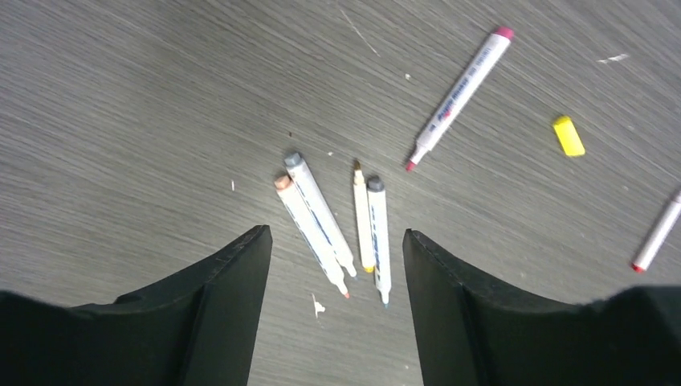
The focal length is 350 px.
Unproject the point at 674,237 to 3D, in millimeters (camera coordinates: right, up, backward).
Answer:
(318, -40, -327)

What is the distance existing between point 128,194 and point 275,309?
0.136m

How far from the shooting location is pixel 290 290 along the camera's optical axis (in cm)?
27.2

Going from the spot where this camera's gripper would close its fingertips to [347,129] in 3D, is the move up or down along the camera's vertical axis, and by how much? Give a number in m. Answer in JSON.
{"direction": "up", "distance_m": 0.062}

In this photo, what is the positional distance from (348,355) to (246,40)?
0.855ft

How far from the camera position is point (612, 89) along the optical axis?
26.2cm

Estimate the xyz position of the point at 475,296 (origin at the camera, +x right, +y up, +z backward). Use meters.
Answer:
(0.029, -0.022, -0.074)

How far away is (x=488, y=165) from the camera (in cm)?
26.5

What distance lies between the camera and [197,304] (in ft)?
0.239

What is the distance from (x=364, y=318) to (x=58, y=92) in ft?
0.866

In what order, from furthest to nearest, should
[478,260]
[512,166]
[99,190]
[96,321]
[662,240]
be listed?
[662,240], [478,260], [512,166], [99,190], [96,321]

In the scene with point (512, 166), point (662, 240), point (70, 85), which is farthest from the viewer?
point (662, 240)

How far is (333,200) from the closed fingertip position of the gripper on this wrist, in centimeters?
10.4

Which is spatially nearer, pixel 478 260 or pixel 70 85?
pixel 70 85

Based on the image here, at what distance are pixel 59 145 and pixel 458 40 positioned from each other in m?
0.261

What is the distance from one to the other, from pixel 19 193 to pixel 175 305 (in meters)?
0.224

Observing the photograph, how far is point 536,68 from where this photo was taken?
0.245 meters

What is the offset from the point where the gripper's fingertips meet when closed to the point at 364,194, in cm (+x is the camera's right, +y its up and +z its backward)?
(1.9, 1.9, -9.8)

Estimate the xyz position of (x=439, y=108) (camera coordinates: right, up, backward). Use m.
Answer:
(0.068, 0.060, -0.238)

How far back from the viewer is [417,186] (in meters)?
0.260

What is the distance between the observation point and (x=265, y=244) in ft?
0.445

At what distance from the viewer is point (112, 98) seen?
8.06 inches

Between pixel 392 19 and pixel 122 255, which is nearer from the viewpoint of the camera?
pixel 392 19

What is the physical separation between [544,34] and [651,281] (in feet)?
0.910

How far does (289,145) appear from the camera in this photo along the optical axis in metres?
0.233

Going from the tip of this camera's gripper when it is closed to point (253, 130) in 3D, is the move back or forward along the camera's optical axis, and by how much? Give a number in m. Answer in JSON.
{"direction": "forward", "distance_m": 0.076}
